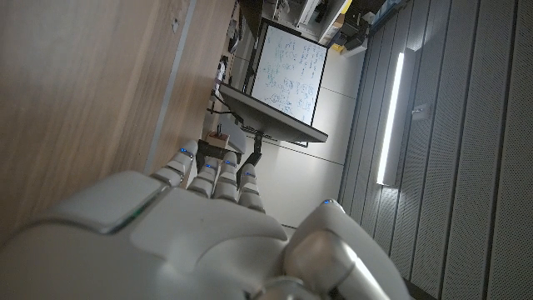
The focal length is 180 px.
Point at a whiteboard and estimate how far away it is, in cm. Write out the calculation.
Pixel: (293, 57)
Edge pixels: (257, 67), (319, 82)
Size in pixels = √((319 − 257)² + (82 − 67)²) = 64 px
Real size ≈ 76.3 cm
Depth = focal length × real size ÷ size in pixels = 180 × 76.3 ÷ 64 = 214.6 cm
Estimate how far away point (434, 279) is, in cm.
121.6
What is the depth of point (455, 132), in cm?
130.2
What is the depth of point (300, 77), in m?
2.182
